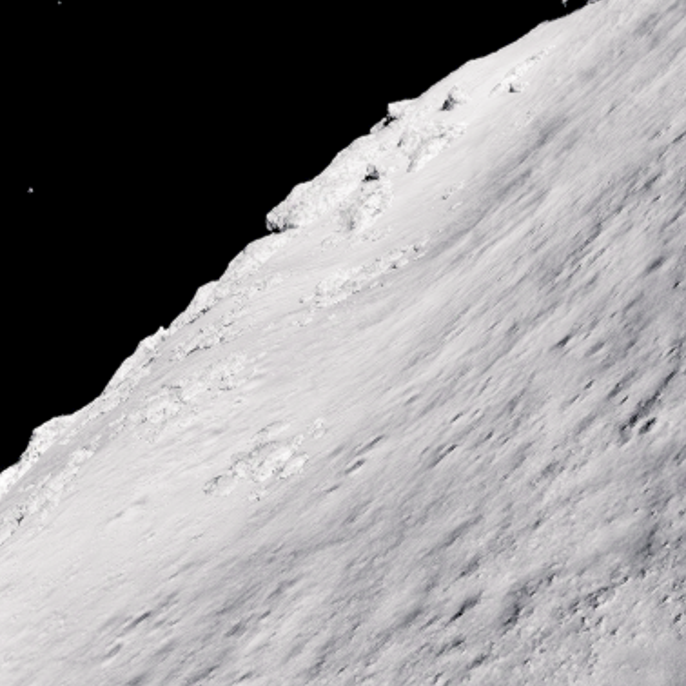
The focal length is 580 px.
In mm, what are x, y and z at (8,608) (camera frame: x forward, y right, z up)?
(23428, -13938, -10969)

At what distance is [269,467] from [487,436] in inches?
368

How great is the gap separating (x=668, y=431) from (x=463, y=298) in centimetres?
1577

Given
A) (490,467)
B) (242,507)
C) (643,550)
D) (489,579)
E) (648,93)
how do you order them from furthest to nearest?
(648,93), (242,507), (490,467), (489,579), (643,550)

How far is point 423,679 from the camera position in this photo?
934 cm

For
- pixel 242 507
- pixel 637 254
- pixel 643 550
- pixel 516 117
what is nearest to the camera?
pixel 643 550

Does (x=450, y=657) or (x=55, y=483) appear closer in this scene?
(x=450, y=657)

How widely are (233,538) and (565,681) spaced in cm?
1295

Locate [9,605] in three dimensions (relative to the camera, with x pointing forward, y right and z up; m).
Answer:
(23.63, -13.98, -10.91)

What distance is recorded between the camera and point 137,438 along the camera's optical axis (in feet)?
104

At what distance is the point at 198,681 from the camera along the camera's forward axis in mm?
13372

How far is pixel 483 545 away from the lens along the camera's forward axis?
11.3m

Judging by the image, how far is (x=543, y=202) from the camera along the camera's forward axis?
3036 centimetres

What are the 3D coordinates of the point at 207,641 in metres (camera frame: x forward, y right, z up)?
(14.60, -3.44, -7.40)

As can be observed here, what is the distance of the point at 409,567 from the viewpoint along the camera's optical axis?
12.3 m

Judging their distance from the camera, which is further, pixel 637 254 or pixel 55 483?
pixel 55 483

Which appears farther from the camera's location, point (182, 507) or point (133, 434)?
point (133, 434)

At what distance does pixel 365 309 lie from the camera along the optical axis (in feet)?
110

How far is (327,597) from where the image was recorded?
1321 cm

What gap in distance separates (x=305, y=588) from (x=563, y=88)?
6376 centimetres

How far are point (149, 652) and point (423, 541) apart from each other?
860 cm

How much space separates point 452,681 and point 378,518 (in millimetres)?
6040

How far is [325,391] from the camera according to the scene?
2600 cm
